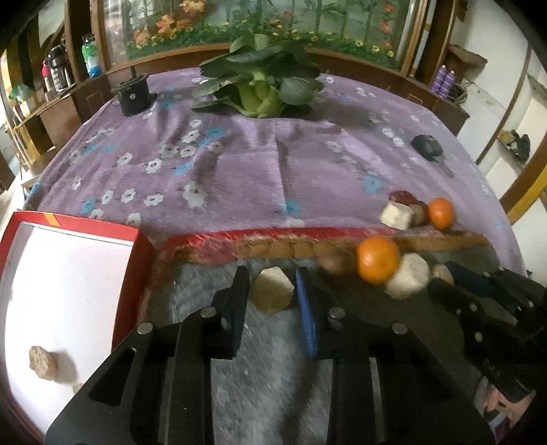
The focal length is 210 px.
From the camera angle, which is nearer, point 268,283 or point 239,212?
point 268,283

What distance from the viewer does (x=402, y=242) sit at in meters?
0.16

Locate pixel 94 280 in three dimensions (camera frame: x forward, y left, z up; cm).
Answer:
(12.2, 14.4, -4.7)

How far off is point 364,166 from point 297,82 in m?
0.13

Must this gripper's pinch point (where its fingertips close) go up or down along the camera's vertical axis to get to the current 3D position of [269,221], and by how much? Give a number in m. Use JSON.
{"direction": "up", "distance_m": 0.036}

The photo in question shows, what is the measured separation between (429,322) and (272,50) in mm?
305

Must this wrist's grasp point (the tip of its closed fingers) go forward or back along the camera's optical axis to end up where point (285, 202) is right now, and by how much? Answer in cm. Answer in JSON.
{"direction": "forward", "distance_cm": 5.2}

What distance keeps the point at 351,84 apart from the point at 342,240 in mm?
465

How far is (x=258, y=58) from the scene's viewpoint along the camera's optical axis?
0.18m

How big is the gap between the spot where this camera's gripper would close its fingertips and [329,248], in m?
0.05

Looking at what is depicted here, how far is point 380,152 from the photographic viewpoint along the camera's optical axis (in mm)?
242

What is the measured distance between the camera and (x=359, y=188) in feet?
0.64

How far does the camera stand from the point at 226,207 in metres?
0.17

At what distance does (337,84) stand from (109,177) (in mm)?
480

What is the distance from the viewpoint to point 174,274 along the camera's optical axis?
129 mm

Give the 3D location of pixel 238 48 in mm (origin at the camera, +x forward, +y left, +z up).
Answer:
(188, 39, 212)

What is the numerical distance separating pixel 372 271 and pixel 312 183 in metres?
0.10

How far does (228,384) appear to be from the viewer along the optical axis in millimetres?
98

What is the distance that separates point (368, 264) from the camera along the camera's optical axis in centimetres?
12.5

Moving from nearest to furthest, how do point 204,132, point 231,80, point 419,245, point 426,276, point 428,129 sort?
point 426,276, point 419,245, point 231,80, point 204,132, point 428,129

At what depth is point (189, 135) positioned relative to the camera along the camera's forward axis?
0.766ft

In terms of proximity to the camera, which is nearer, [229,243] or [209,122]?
[229,243]

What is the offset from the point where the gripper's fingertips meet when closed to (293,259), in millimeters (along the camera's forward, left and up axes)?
(13, -16, 10)

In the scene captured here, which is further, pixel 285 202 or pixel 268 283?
pixel 285 202

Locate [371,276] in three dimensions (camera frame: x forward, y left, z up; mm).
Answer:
(126, -67, -35)

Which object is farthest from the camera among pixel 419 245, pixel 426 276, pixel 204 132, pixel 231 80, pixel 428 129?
pixel 428 129

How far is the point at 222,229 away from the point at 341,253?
0.286ft
